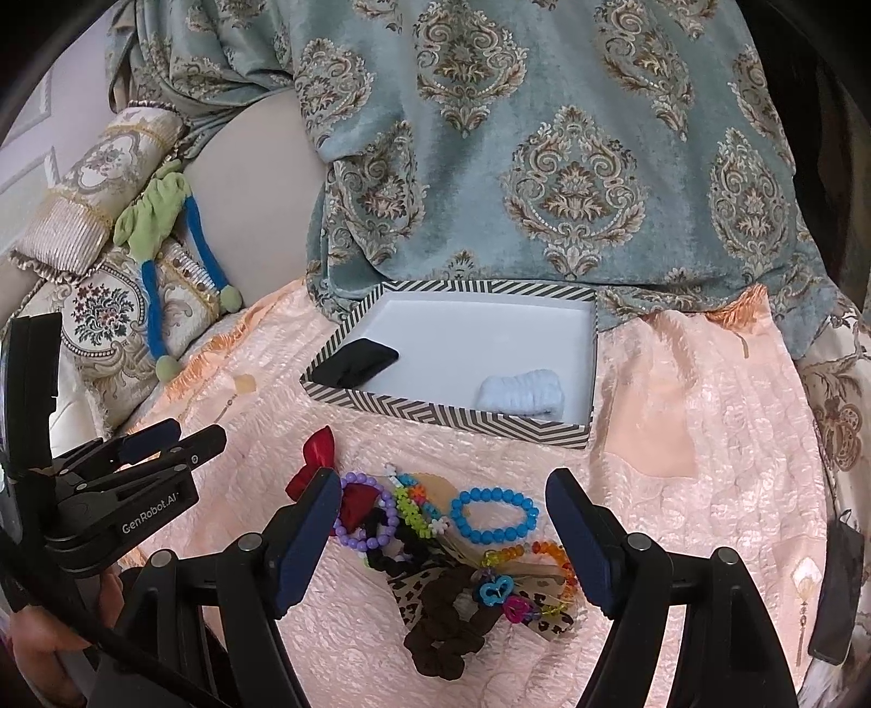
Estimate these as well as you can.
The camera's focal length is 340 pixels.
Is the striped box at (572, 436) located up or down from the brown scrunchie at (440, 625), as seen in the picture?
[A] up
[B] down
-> [A]
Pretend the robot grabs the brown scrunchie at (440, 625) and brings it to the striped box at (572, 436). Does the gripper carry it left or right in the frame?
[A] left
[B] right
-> [B]
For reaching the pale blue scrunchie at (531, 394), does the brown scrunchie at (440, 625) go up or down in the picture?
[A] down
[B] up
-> [B]
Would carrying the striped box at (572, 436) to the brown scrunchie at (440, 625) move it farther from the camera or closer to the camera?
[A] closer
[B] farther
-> [A]
